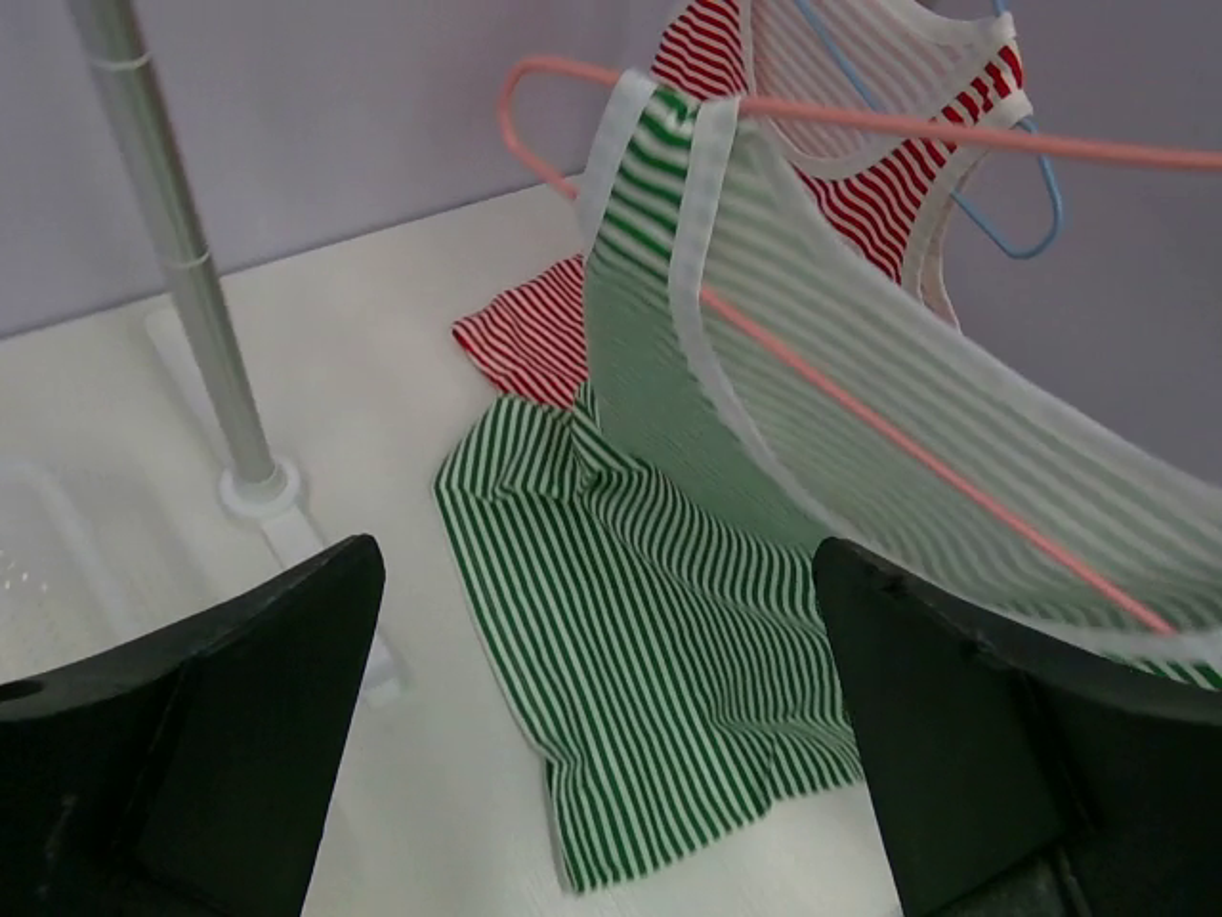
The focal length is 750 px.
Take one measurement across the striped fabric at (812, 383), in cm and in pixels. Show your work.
Real size ~ 22.6 cm
Edge pixels: (605, 218), (1157, 659)
Apparent size = sqrt((1157 - 605)**2 + (659 - 218)**2) = 707 px
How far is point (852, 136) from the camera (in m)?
0.447
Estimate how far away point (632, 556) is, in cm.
57.8
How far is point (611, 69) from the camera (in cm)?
71.0
